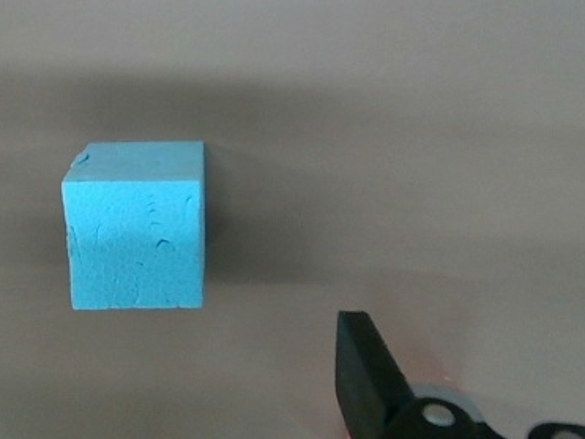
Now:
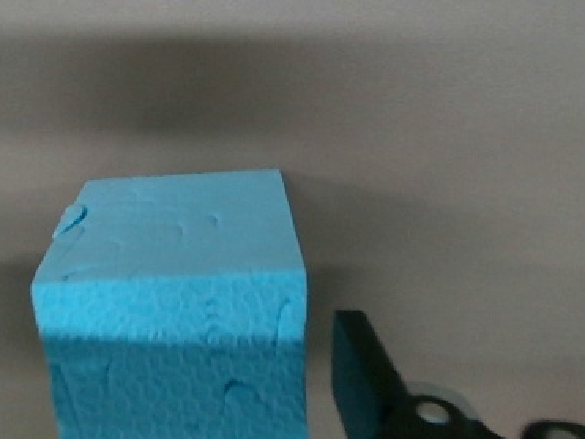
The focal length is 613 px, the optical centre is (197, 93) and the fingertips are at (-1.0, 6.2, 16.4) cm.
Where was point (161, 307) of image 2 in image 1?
[127, 196]
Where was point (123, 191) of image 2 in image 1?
[110, 148]
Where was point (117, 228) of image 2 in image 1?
[105, 163]
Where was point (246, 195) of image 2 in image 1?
[180, 151]
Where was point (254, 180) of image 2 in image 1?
[186, 145]
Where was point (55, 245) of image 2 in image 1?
[72, 169]
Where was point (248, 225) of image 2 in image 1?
[177, 164]
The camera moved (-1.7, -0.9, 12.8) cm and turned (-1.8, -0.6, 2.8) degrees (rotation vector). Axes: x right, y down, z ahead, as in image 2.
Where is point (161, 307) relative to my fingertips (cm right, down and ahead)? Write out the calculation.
Same point in image 1: (127, 196)
Lens distortion: small
With the camera's turn undone = (127, 196) rotated by (1.8, 0.6, -2.8) degrees = (138, 179)
Shift in y = 179 - 307 = -128 px
Pixels from centre = 179 - 93 = 86 px
Depth = (focal length · move down - pixels from centre · move ahead) / shift = (613 · (-0.9) - 86 · 12.8) / (-128) = (-551.7 - 1100.8) / (-128) = -1652.5 / (-128) = 12.9 cm
Right of the camera = (x - centre x) · depth / focal length = (161 - 197) · 12.9 / 613 = -0.8 cm
Down from the camera = (y - centre y) · depth / focal length = (307 - 93) · 12.9 / 613 = 4.5 cm
From the fingertips = (right, down, depth) - fingertips = (-0.8, 4.5, 12.9) - (-1.0, 6.2, 16.4) = (0.2, -1.7, -3.5) cm
Between the fingers? no
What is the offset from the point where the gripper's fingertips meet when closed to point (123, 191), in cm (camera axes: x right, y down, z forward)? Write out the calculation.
Same point in image 1: (110, 148)
Lens distortion: small
With the camera's turn undone = (110, 148) rotated by (1.8, 0.6, -2.8) degrees = (119, 133)
Shift in y = 133 - 191 = -58 px
Pixels from centre = 133 - 93 = 40 px
Depth = (focal length · move down - pixels from centre · move ahead) / shift = (613 · (-0.9) - 40 · 12.8) / (-58) = (-551.7 - 512) / (-58) = -1063.7 / (-58) = 18.3 cm
Right of the camera = (x - centre x) · depth / focal length = (123 - 197) · 18.3 / 613 = -2.2 cm
Down from the camera = (y - centre y) · depth / focal length = (191 - 93) · 18.3 / 613 = 2.9 cm
From the fingertips = (right, down, depth) - fingertips = (-2.2, 2.9, 18.3) - (-1.0, 6.2, 16.4) = (-1.2, -3.3, 1.9) cm
Between the fingers? no
